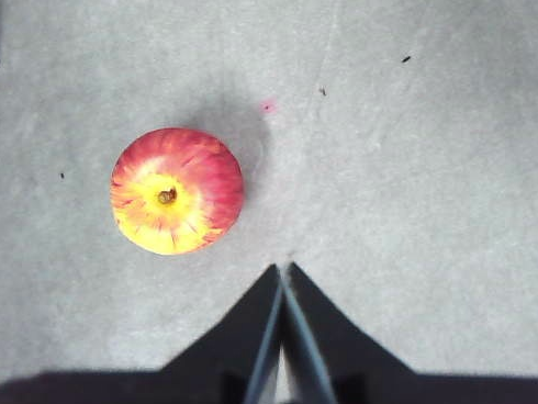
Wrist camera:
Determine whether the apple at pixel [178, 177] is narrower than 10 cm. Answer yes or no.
yes
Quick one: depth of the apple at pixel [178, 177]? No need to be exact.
27 cm
